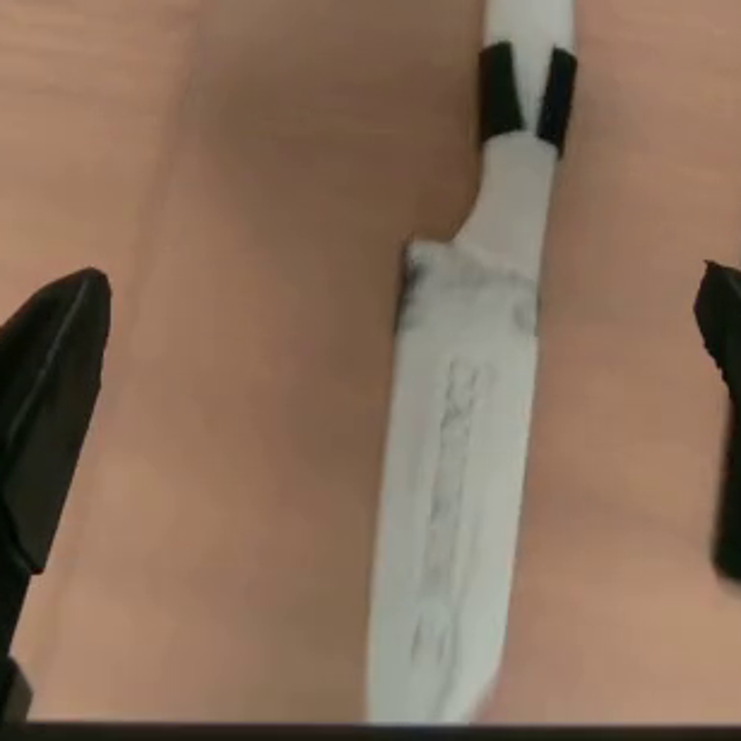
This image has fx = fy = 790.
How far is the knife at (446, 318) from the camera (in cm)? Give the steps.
Actual size ≈ 4.5 cm
Edge pixels: (397, 312), (538, 330)
Apparent size = sqrt((538 - 397)^2 + (330 - 312)^2) = 142 px
Distance = focal length * actual size / apparent size = 790 * 4.5 / 142 = 25.0 cm
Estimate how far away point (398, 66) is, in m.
0.284
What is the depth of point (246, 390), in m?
0.260
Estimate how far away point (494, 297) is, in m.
0.253
